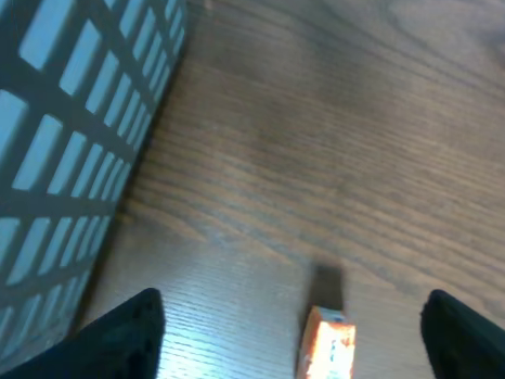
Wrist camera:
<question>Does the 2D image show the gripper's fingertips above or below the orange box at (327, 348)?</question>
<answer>The gripper's fingertips appear above the orange box at (327, 348) in the 2D image.</answer>
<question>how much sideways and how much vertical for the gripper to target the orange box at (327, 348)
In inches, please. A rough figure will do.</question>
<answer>Shift it 1 inch to the right and 5 inches down.</answer>
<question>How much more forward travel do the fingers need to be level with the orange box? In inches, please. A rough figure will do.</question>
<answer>It's 4 inches.</answer>
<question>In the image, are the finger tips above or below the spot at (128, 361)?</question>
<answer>The finger tips appear above the spot at (128, 361) in the image.</answer>
